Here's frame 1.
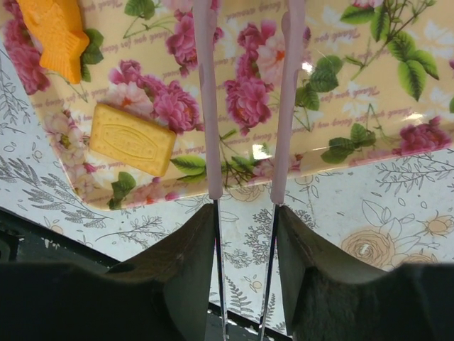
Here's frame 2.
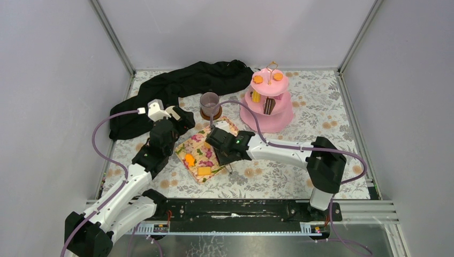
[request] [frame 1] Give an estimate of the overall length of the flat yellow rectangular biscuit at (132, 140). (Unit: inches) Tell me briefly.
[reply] Somewhere around 2.2 inches.
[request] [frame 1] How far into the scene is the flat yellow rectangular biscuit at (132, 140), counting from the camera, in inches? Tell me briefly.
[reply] Its depth is about 8.1 inches.
